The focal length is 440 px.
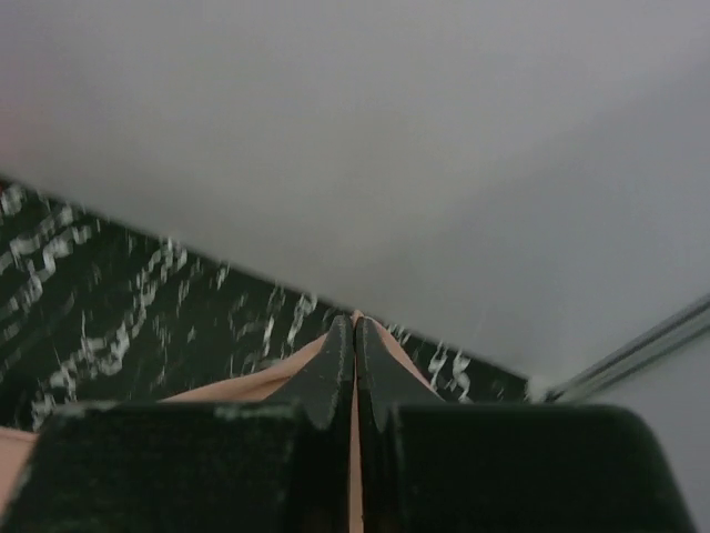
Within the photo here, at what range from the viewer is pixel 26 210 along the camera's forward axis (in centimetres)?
62.0

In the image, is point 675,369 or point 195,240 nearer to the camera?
point 675,369

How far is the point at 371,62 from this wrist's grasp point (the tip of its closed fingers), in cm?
32.7

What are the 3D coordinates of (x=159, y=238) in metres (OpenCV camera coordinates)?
(-0.305, -0.050, 0.658)

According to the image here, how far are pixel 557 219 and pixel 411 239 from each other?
17.0 cm

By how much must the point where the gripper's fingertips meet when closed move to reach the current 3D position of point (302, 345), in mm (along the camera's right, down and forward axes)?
(-80, 87, 470)

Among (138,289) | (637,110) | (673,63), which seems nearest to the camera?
(673,63)

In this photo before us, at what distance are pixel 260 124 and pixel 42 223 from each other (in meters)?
0.38

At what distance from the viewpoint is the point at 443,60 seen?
383 millimetres

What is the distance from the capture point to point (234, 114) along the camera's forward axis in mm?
474

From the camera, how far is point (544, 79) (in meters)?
0.38

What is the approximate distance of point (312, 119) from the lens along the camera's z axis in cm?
45.5

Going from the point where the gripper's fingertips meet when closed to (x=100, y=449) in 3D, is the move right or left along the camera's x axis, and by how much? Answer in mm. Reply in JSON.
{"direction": "left", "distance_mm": 18}

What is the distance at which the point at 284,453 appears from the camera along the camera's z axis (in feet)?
0.11

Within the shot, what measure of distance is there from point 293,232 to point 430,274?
194 mm

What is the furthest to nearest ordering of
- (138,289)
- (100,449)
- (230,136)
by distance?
(138,289), (230,136), (100,449)

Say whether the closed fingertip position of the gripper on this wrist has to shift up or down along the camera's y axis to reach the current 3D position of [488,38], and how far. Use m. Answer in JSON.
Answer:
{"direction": "up", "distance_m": 0.215}

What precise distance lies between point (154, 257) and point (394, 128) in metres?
0.41

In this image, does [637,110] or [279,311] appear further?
[279,311]

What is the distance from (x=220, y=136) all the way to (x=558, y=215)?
0.39 meters

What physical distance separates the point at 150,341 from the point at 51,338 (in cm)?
11.2

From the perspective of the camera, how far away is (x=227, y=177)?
0.54m

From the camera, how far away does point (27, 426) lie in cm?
46.4

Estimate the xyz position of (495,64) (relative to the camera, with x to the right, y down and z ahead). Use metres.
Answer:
(0.118, -0.179, 0.375)

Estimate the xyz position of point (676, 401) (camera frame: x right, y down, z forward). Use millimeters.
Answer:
(378, 155, 513)

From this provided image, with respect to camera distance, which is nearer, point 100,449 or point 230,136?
point 100,449

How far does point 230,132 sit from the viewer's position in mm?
491
